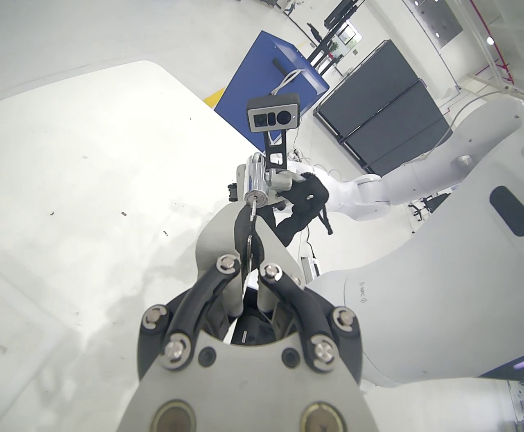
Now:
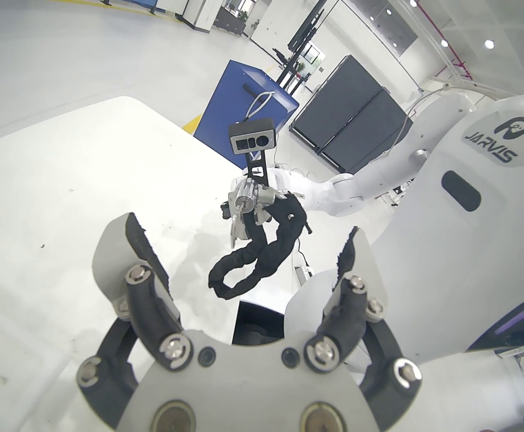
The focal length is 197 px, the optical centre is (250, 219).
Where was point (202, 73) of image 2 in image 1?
[228, 43]
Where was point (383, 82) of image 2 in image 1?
[420, 73]
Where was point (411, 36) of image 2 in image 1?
[456, 28]
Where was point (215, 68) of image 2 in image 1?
[242, 39]
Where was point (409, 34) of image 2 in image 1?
[454, 26]
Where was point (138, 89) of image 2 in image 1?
[161, 55]
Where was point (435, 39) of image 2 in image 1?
[481, 35]
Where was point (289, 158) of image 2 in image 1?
[309, 145]
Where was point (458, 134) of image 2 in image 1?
[517, 145]
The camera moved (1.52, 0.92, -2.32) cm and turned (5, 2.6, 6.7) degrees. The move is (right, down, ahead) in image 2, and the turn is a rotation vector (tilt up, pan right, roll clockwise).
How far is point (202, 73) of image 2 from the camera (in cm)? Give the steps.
In image 1: (228, 43)
Lens distortion: too large to triangulate
Depth: about 309.4 cm
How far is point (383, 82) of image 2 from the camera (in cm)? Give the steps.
In image 1: (420, 73)
Lens distortion: too large to triangulate
Depth: about 487.4 cm
